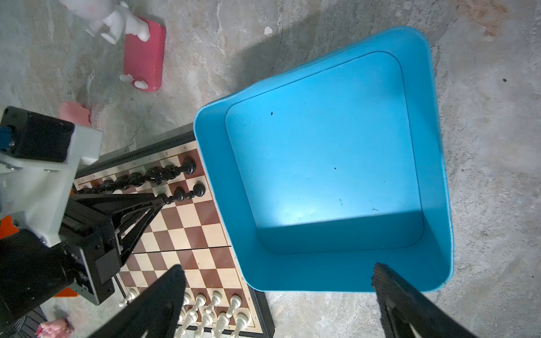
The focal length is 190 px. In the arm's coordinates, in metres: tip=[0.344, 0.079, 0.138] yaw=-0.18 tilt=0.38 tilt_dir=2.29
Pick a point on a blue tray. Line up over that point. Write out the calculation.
Blue tray: at (322, 151)
Going straight down, the gripper lands at: (310, 187)
Gap right in the image ≈ 0.011 m
Gap up in the image ≈ 0.039 m
Image right, in the arm's axes = (cos(yaw), sin(yaw)) = (cos(-0.18), sin(-0.18)) = (0.984, -0.179)
Image up, in the arm's axes = (-sin(yaw), cos(yaw)) = (0.179, 0.984)
Move = gap right × image right + gap up × image up = 0.011 × (0.984, -0.179) + 0.039 × (0.179, 0.984) = (0.018, 0.036) m
Goal = tip + move = (0.344, 0.079) + (0.018, 0.036) = (0.362, 0.115) m
Distance to move = √(0.018² + 0.036²) = 0.040 m
Lined up before the move (within 0.02 m)? 0.040 ≥ 0.02, so no
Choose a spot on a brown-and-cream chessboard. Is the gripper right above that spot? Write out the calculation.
Brown-and-cream chessboard: at (184, 238)
Going straight down, the gripper lands at: (310, 187)
Gap right in the image ≈ -0.173 m
Gap up in the image ≈ -0.086 m
Image right, in the arm's axes = (cos(yaw), sin(yaw)) = (cos(-0.18), sin(-0.18)) = (0.984, -0.179)
Image up, in the arm's axes = (-sin(yaw), cos(yaw)) = (0.179, 0.984)
Move = gap right × image right + gap up × image up = -0.173 × (0.984, -0.179) + (-0.086) × (0.179, 0.984) = (-0.186, -0.054) m
Goal = tip + move = (0.344, 0.079) + (-0.186, -0.054) = (0.158, 0.025) m
Distance to move = √((-0.186)² + (-0.054)²) = 0.194 m
Lined up (within 0.02 m)? 0.194 ≥ 0.02, so no
